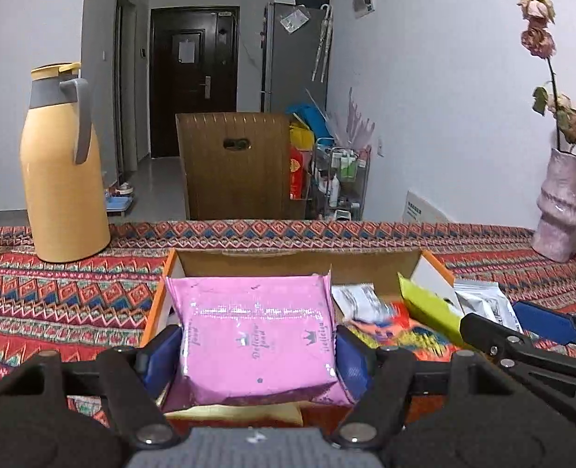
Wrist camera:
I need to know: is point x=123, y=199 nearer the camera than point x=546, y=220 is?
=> no
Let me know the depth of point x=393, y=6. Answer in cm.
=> 158.7cm
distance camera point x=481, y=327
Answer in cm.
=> 17.5cm
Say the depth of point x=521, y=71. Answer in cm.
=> 82.6cm
